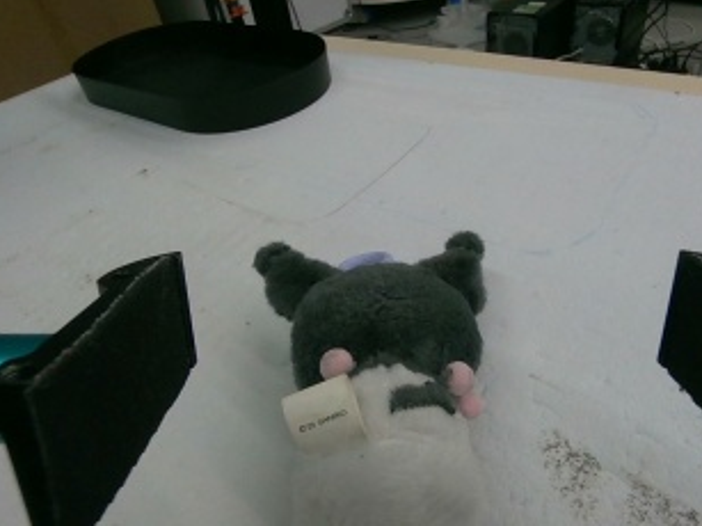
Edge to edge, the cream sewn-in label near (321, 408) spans 1.8 cm.
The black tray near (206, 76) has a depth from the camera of 49.5 cm.
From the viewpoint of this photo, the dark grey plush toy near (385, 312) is 15.1 cm away.
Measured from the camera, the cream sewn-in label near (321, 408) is 12.1 cm away.
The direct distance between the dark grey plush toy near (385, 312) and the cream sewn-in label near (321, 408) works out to 3.9 cm.
